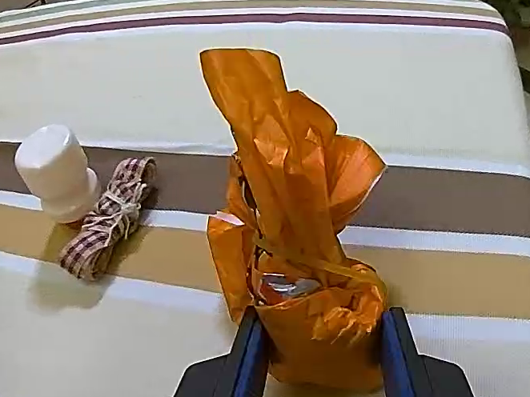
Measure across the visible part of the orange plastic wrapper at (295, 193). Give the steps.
Real size: about 7.2 cm
Edges: (291, 91), (303, 383)
Size in pixels = sqrt((303 - 291)^2 + (383 - 91)^2) = 292 px
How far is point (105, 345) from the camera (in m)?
0.143
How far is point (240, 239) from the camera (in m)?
0.123
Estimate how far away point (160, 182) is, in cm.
19.0
